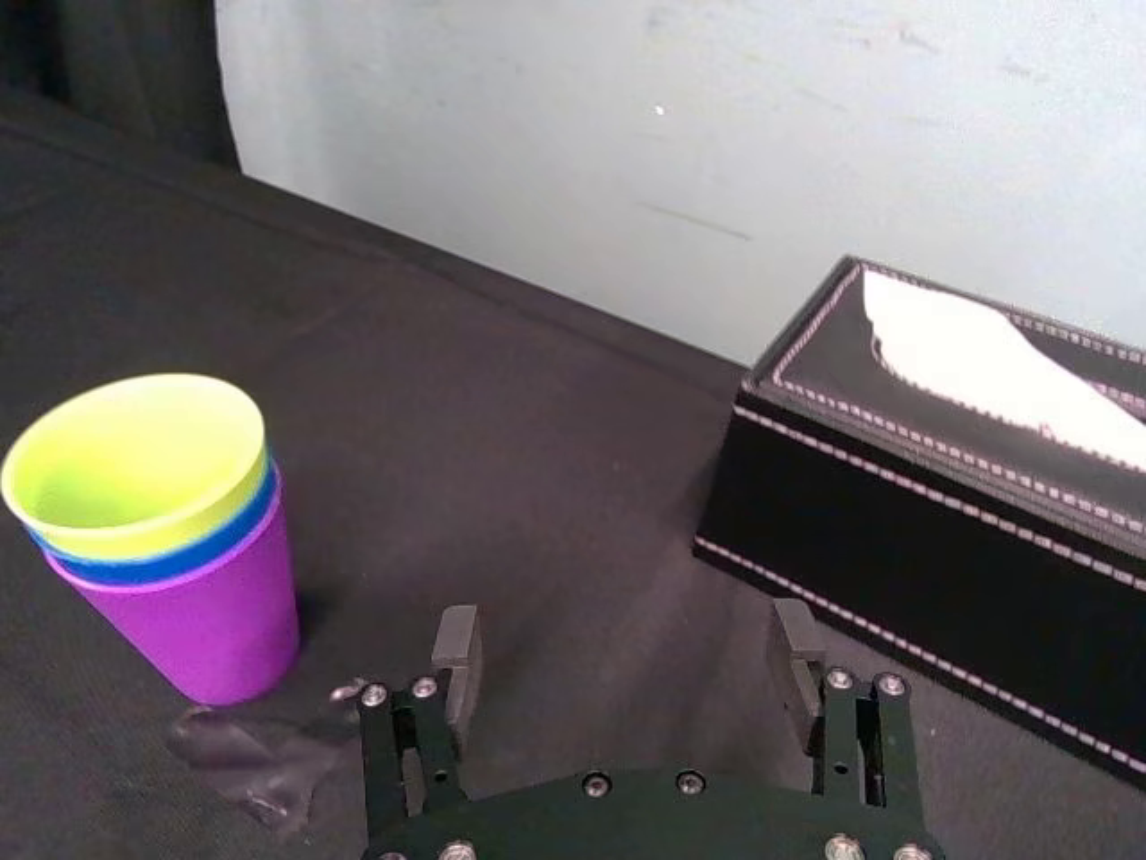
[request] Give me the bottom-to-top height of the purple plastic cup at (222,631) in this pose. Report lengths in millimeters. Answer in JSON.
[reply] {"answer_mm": 79}
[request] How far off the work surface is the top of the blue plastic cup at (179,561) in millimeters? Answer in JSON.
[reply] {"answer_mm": 89}
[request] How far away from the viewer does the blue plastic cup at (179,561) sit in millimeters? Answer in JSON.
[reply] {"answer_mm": 184}
